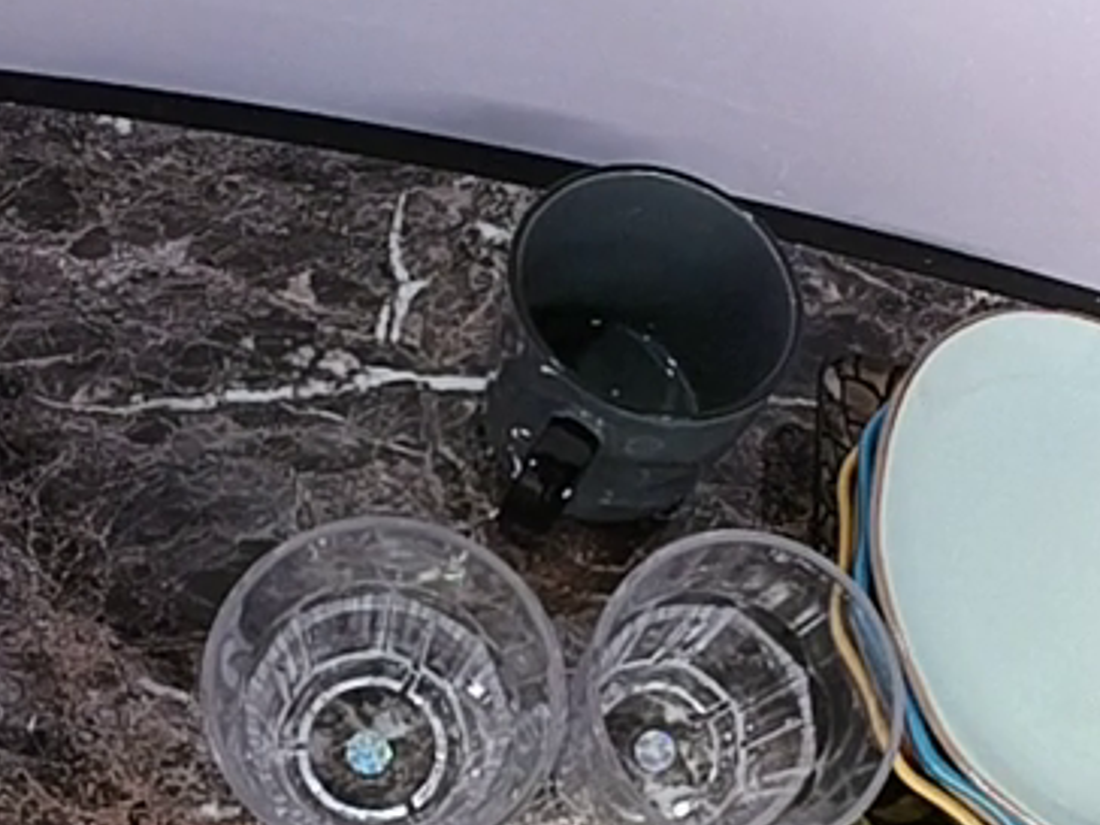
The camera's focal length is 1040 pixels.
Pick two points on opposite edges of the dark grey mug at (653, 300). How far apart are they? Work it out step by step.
Physical span: about 11.2 cm
Edge pixels: (619, 521), (673, 178)
Span in the image = sqrt((673 - 619)^2 + (521 - 178)^2) = 347 px
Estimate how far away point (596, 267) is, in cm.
34.3
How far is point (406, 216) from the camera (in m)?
0.407
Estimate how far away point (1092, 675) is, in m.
0.284
